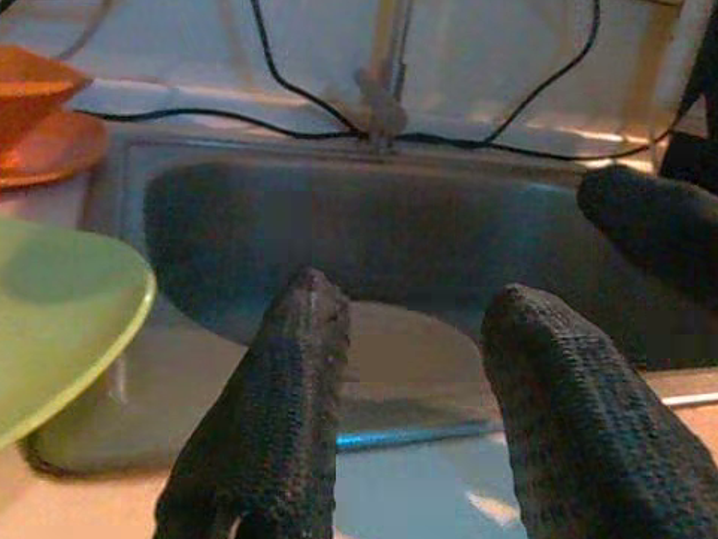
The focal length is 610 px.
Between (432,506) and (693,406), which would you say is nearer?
(432,506)

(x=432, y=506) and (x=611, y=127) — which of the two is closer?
(x=432, y=506)

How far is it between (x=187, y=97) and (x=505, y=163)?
339 mm

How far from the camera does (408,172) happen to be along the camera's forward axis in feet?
1.904

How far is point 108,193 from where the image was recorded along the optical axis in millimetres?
401

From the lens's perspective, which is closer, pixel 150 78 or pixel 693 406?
pixel 693 406

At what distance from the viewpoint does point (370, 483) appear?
0.194m

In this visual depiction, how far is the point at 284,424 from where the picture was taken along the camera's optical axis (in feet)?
0.214

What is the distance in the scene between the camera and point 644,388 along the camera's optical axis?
2.71 inches

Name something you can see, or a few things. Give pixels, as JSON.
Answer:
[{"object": "basin", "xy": [405, 308]}]

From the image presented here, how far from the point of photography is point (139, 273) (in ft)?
0.759

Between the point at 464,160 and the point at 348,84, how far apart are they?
14.7 cm

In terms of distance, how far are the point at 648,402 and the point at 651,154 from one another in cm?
65.8

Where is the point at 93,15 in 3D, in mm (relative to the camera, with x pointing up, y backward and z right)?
(220, -519, -230)

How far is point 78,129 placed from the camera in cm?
43.8

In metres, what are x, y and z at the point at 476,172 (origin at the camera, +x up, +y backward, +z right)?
(0.097, -0.609, 0.120)

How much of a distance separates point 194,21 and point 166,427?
18.07 inches

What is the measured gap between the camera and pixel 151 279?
0.226m
